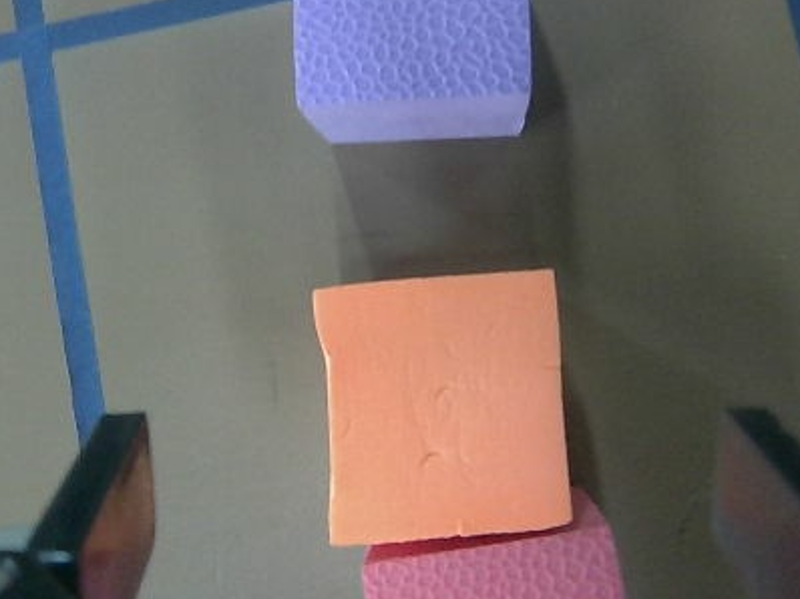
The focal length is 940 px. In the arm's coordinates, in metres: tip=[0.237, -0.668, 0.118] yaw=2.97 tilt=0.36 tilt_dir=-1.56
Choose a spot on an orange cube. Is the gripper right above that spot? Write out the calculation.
Orange cube: pixel (443, 364)
Spot straight below the gripper: (439, 412)
Error right in the picture ≈ 0.001 m
Error up in the picture ≈ 0.011 m
Picture right, in the arm's axes = (cos(yaw), sin(yaw)) = (cos(2.97), sin(2.97)) = (-0.985, 0.171)
Picture up, in the arm's axes = (-sin(yaw), cos(yaw)) = (-0.171, -0.985)
Move = error right × picture right + error up × picture up = 0.001 × (-0.985, 0.171) + 0.011 × (-0.171, -0.985) = (-0.003, -0.011) m
Target = tip + move = (0.237, -0.668) + (-0.003, -0.011) = (0.234, -0.679) m
Distance to move = √((-0.003)² + (-0.011)²) = 0.011 m
Lined up (within 0.02 m)? 0.011 < 0.02, so yes
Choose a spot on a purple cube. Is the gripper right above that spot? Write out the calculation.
Purple cube: pixel (413, 3)
Spot straight below the gripper: (439, 412)
Error right in the picture ≈ -0.004 m
Error up in the picture ≈ 0.101 m
Picture right, in the arm's axes = (cos(yaw), sin(yaw)) = (cos(2.97), sin(2.97)) = (-0.985, 0.171)
Picture up, in the arm's axes = (-sin(yaw), cos(yaw)) = (-0.171, -0.985)
Move = error right × picture right + error up × picture up = -0.004 × (-0.985, 0.171) + 0.101 × (-0.171, -0.985) = (-0.013, -0.100) m
Target = tip + move = (0.237, -0.668) + (-0.013, -0.100) = (0.224, -0.768) m
Distance to move = √((-0.013)² + (-0.100)²) = 0.101 m
Lined up (within 0.02 m)? 0.101 ≥ 0.02, so no
